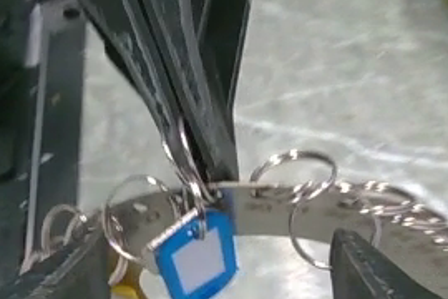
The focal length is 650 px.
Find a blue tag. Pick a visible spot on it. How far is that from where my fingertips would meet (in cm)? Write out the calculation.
Where the fingertips would meet: at (217, 243), depth ≈ 14.9 cm
Blue tag: at (193, 256), depth ≈ 17.3 cm
Forward = object depth − fingertip depth = 17.3 − 14.9 = 2.4 cm
Right of the fingertips ≈ -0.7 cm
Down from the fingertips ≈ 0.6 cm
Total distance = √(forward² + right² + down²) = √(2.4² + (-0.7)² + 0.6²) = 2.6 cm
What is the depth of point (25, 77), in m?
0.570
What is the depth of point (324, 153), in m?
0.531
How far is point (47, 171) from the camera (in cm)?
52.3
